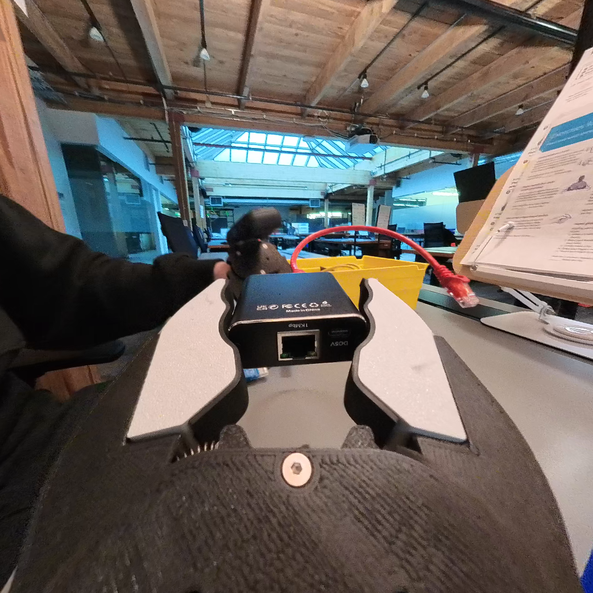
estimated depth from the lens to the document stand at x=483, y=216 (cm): 48
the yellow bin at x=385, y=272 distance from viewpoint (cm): 47
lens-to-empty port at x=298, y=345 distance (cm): 9
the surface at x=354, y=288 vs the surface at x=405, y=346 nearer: surface at x=405, y=346
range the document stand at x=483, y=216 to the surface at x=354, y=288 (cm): 29
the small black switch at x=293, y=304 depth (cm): 10
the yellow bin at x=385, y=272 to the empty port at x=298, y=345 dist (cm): 41
